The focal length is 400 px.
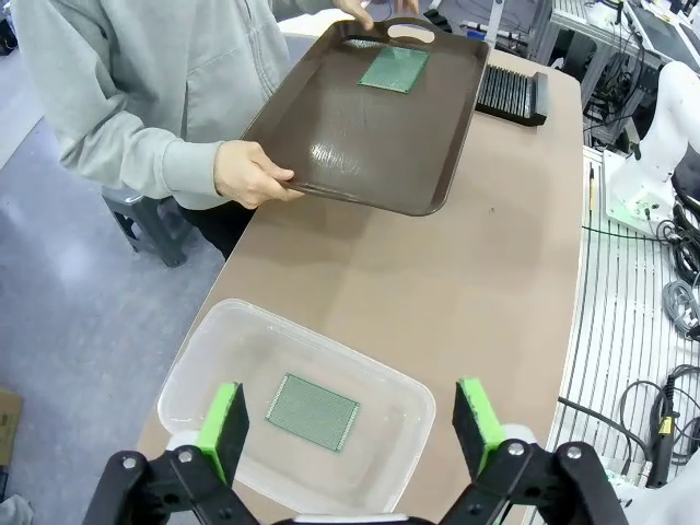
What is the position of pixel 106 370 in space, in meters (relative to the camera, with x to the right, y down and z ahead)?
(-1.016, 0.426, 1.392)

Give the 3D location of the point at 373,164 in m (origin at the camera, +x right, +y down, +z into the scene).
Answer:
(0.030, -0.137, 0.510)

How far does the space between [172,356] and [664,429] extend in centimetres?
159.8

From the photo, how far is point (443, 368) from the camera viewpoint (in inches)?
22.44

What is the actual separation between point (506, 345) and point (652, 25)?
2.093m

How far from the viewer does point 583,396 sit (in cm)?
66.3

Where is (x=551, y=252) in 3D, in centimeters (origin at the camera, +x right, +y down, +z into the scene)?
(36.6, -2.9, 65.6)

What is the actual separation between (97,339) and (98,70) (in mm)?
1402

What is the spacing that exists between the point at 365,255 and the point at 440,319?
0.532 feet

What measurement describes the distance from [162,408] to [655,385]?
94.1 cm

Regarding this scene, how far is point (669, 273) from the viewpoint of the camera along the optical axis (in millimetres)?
780

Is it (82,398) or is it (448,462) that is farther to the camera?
(82,398)

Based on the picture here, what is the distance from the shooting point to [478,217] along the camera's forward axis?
68.7 centimetres

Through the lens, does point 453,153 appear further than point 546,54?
No

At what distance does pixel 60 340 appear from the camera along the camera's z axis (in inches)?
56.74

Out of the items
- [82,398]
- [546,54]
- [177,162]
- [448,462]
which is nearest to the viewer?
[177,162]

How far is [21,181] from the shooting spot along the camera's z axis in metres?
1.892

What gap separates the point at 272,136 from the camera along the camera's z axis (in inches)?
22.36

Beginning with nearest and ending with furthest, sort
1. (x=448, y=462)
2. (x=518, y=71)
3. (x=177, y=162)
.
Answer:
(x=177, y=162), (x=448, y=462), (x=518, y=71)

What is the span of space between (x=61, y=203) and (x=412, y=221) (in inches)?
81.69

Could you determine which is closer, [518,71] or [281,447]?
[281,447]

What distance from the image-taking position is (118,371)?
4.565ft

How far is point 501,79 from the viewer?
33.17 inches
